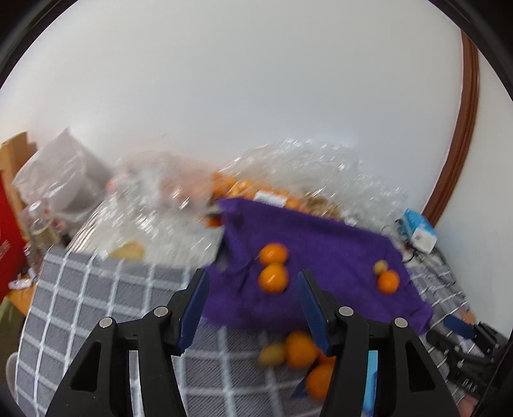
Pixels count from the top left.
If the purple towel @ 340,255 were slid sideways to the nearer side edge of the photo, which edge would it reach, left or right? right
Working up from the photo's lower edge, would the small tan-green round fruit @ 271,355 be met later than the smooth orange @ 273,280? no
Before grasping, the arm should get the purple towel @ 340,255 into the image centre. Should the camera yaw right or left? right
